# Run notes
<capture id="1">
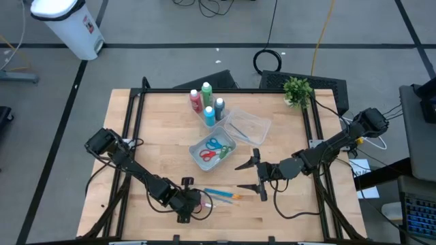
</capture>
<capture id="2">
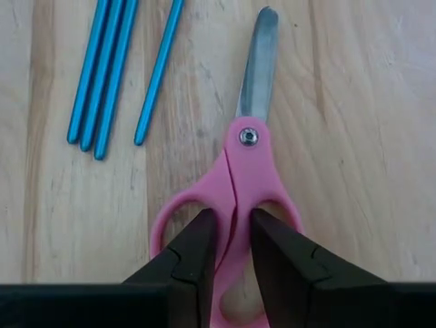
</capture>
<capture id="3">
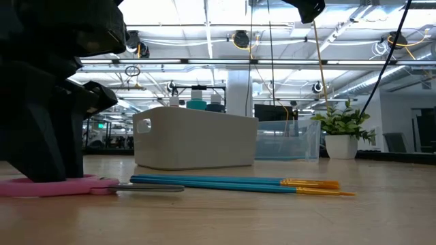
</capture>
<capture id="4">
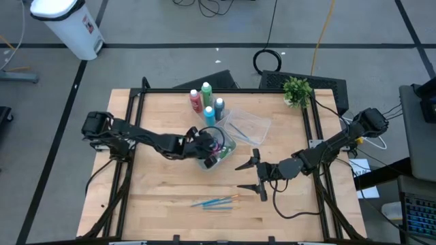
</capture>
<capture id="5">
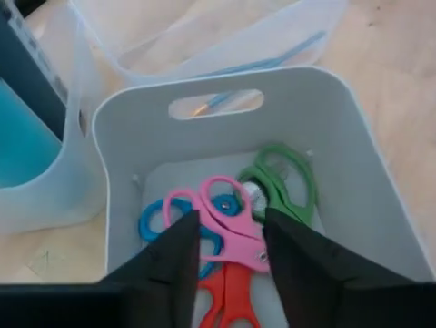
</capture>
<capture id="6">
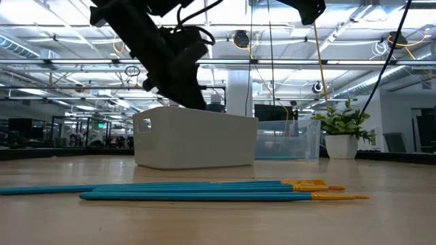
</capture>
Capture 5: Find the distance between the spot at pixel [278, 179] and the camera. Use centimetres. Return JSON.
{"value_cm": 20.9}
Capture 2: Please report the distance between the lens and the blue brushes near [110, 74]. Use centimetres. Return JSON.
{"value_cm": 10.8}
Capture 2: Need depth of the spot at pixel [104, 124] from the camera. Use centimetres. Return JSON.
{"value_cm": 10.5}
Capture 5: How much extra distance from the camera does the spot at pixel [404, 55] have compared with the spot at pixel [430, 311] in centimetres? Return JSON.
{"value_cm": 23.8}
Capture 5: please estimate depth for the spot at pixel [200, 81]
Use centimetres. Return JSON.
{"value_cm": 16.4}
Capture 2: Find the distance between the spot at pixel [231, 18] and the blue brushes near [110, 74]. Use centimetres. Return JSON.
{"value_cm": 5.1}
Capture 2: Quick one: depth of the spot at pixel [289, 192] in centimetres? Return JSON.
{"value_cm": 10.7}
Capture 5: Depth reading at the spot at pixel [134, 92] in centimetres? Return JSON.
{"value_cm": 16.1}
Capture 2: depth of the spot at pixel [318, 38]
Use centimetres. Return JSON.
{"value_cm": 11.3}
